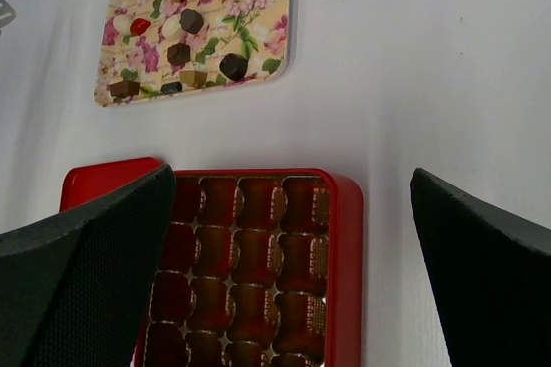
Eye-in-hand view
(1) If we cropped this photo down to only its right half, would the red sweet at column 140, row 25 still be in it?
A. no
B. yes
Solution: A
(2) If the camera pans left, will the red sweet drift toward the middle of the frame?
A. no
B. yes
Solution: B
